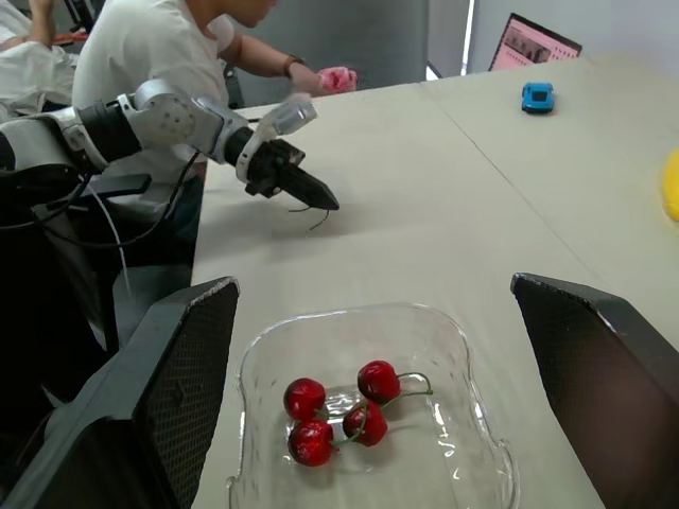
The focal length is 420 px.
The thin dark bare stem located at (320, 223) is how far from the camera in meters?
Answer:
0.483 m.
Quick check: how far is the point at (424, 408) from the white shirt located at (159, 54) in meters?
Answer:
0.702 m.
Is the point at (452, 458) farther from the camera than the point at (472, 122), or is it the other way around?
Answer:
The point at (472, 122).
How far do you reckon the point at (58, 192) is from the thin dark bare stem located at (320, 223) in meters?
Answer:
0.264 m.
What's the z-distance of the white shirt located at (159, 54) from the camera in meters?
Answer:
0.695 m.
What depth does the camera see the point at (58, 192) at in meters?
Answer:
0.397 m.
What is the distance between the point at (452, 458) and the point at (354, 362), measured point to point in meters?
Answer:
0.103 m.
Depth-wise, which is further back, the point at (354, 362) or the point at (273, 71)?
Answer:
The point at (273, 71).
